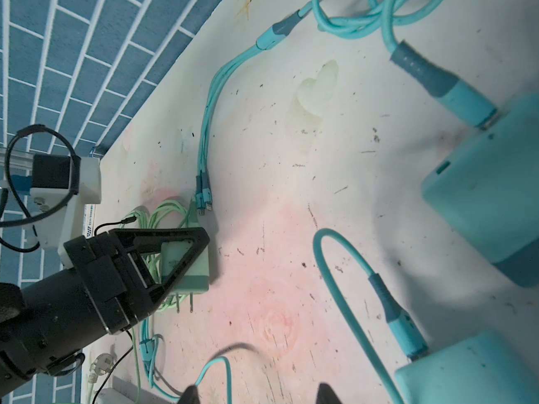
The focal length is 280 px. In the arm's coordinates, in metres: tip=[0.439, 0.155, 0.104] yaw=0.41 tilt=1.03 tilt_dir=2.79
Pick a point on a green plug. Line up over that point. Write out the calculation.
Green plug: pixel (199, 275)
Going straight down, the gripper lands at: (376, 357)
Gap right in the image: about -0.149 m
Gap up in the image: about 0.045 m
Image right, in the arm's axes = (cos(yaw), sin(yaw)) = (cos(0.41), sin(0.41)) = (0.917, 0.399)
Image up, in the arm's axes = (-sin(yaw), cos(yaw)) = (-0.399, 0.917)
Move = gap right * image right + gap up * image up = -0.149 * (0.917, 0.399) + 0.045 * (-0.399, 0.917) = (-0.155, -0.018) m
New position = tip + move = (0.439, 0.155) + (-0.155, -0.018) = (0.284, 0.137) m
Length of the move = sqrt((-0.155)^2 + (-0.018)^2) = 0.156 m
Already lined up (within 0.02 m)? 0.156 >= 0.02, so no
